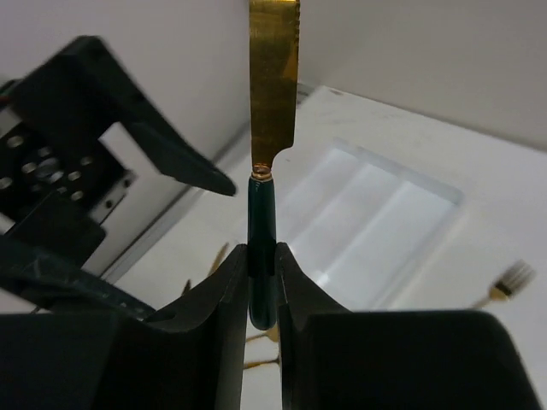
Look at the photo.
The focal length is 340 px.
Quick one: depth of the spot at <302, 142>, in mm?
702 millimeters.

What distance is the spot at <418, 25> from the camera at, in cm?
49.5 centimeters.

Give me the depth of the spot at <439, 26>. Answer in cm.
47.3 centimeters.

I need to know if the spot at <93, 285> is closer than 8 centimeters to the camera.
No.

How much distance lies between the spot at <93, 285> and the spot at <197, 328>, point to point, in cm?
13.9 centimeters.

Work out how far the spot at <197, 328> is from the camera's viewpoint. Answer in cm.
5.9 centimeters.

